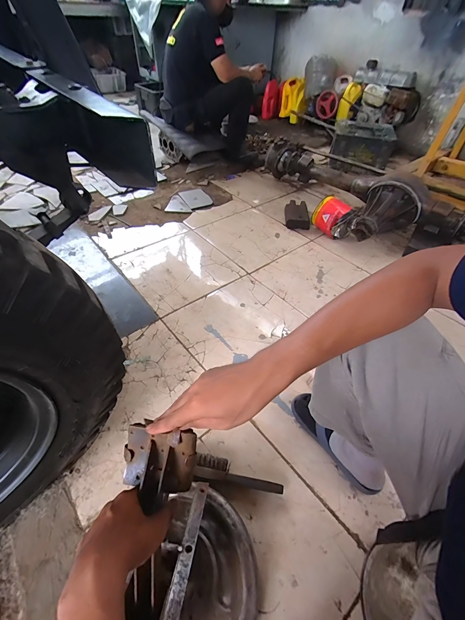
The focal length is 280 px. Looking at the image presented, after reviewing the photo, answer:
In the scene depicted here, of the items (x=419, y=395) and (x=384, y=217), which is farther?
(x=384, y=217)

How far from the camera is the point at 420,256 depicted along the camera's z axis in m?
0.34

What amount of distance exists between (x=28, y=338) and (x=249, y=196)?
5.341 ft

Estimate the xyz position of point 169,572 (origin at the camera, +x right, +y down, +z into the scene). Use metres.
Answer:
(-0.106, 0.440, 0.471)

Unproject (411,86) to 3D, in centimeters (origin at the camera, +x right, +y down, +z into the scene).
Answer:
(117.7, -147.5, 184.9)

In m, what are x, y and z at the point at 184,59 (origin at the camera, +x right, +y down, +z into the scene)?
(-0.254, -1.320, 1.478)

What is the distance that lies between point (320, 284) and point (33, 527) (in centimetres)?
109.1

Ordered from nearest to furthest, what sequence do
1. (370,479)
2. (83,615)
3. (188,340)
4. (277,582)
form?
(83,615)
(277,582)
(370,479)
(188,340)

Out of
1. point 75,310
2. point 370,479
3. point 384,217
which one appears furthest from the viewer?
point 384,217

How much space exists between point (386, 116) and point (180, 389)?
95.82 inches

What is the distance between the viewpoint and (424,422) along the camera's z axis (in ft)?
1.22

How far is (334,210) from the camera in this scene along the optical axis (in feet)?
4.25

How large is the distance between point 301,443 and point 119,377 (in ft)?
1.52

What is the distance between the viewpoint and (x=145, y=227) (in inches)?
52.37

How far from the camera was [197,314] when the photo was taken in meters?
0.99

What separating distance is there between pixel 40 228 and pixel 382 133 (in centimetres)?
208.3

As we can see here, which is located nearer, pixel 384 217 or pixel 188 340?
pixel 188 340

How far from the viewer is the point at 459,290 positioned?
0.949 feet

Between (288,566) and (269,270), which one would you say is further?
(269,270)

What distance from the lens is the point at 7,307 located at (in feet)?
0.95

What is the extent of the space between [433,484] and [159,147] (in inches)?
88.33

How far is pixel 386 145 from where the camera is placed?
1.84 metres

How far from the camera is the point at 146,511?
0.33m
